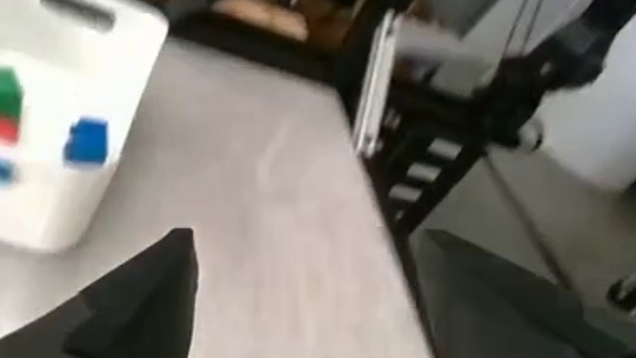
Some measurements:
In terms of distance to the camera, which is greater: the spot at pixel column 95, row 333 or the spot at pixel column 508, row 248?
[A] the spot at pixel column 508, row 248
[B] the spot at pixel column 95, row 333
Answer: [A]
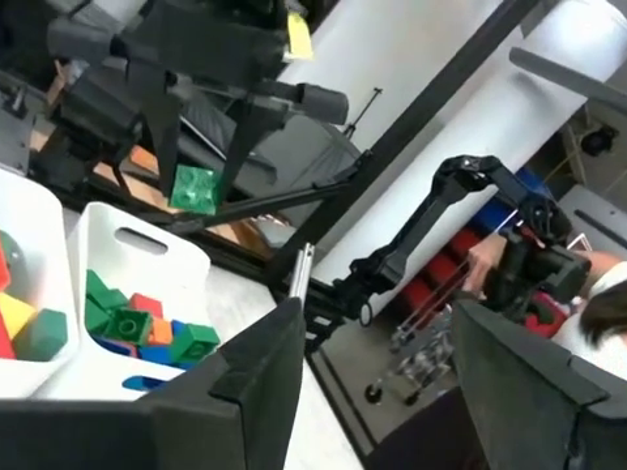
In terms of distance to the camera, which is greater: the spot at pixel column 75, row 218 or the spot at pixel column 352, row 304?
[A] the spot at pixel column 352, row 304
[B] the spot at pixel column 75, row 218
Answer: [A]
